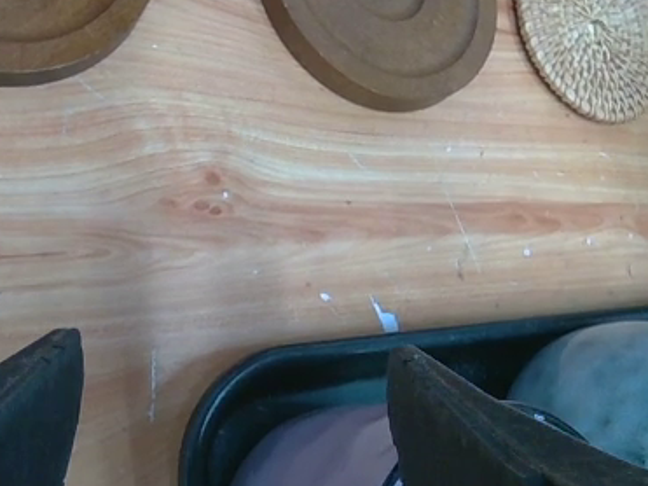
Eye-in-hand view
Which is closer to the end-of-arm tool, the black tray at (285, 381) or the tan woven coaster at (584, 9)?
[A] the black tray
[B] the tan woven coaster
A

